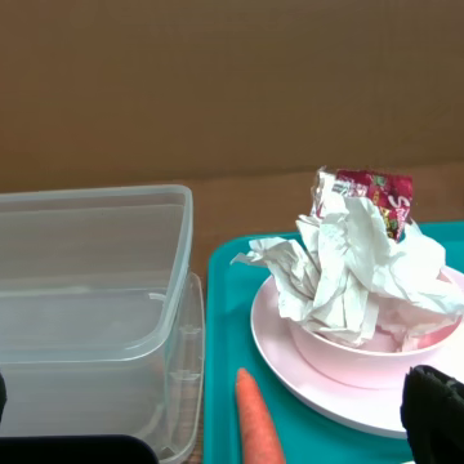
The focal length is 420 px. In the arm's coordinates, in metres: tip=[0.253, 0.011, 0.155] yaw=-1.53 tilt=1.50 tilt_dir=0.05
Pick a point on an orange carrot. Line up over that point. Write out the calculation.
Orange carrot: pixel (259, 437)
Where the gripper would land: below the image
Offset right in the image ≈ 0.021 m
Offset up in the image ≈ 0.080 m
Image right, in the arm's axes = (cos(yaw), sin(yaw)) = (cos(-1.53), sin(-1.53)) = (0.041, -0.999)
Image up, in the arm's axes = (-sin(yaw), cos(yaw)) = (0.999, 0.041)
Move = offset right × image right + offset up × image up = 0.021 × (0.041, -0.999) + 0.080 × (0.999, 0.041) = (0.081, -0.018) m
Goal = tip + move = (0.253, 0.011) + (0.081, -0.018) = (0.334, -0.007) m
Distance to move = √(0.081² + (-0.018)²) = 0.083 m
Lined up before the move (within 0.02 m)? 0.083 ≥ 0.02, so no
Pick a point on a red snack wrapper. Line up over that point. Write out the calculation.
Red snack wrapper: pixel (386, 187)
Where the gripper would land: below the image
Offset right in the image ≈ 0.126 m
Offset up in the image ≈ 0.209 m
Image right, in the arm's axes = (cos(yaw), sin(yaw)) = (cos(-1.53), sin(-1.53)) = (0.041, -0.999)
Image up, in the arm's axes = (-sin(yaw), cos(yaw)) = (0.999, 0.041)
Move = offset right × image right + offset up × image up = 0.126 × (0.041, -0.999) + 0.209 × (0.999, 0.041) = (0.214, -0.117) m
Goal = tip + move = (0.253, 0.011) + (0.214, -0.117) = (0.467, -0.106) m
Distance to move = √(0.214² + (-0.117)²) = 0.244 m
Lined up before the move (within 0.02 m)? 0.244 ≥ 0.02, so no
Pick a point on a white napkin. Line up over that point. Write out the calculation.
White napkin: pixel (360, 282)
Where the gripper would land: below the image
Offset right in the image ≈ 0.090 m
Offset up in the image ≈ 0.141 m
Image right, in the arm's axes = (cos(yaw), sin(yaw)) = (cos(-1.53), sin(-1.53)) = (0.041, -0.999)
Image up, in the arm's axes = (-sin(yaw), cos(yaw)) = (0.999, 0.041)
Move = offset right × image right + offset up × image up = 0.090 × (0.041, -0.999) + 0.141 × (0.999, 0.041) = (0.145, -0.084) m
Goal = tip + move = (0.253, 0.011) + (0.145, -0.084) = (0.398, -0.073) m
Distance to move = √(0.145² + (-0.084)²) = 0.168 m
Lined up before the move (within 0.02 m)? 0.168 ≥ 0.02, so no
